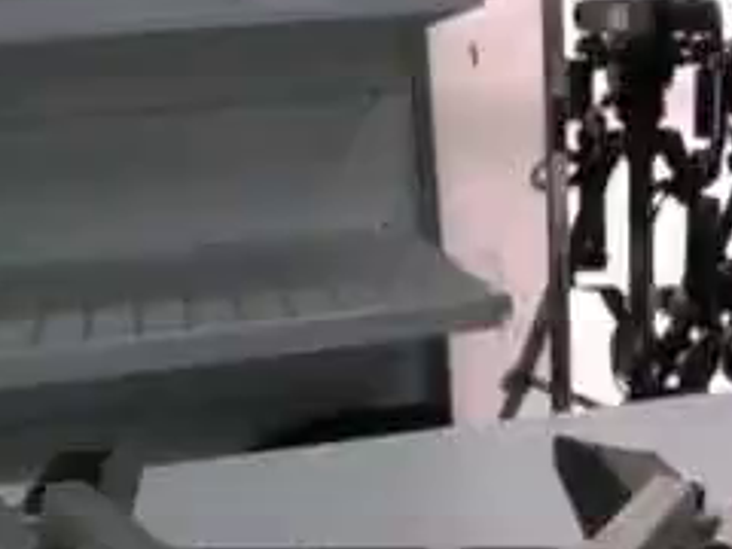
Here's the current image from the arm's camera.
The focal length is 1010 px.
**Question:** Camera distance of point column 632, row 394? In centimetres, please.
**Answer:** 135.8 cm.

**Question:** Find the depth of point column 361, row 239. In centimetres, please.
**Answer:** 144.8 cm.

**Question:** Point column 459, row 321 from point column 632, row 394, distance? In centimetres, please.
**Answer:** 33.5 cm.

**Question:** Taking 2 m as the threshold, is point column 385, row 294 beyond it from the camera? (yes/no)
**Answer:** No.

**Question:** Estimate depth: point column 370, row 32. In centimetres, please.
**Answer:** 143.5 cm.

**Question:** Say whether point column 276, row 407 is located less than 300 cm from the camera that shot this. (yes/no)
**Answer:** Yes.

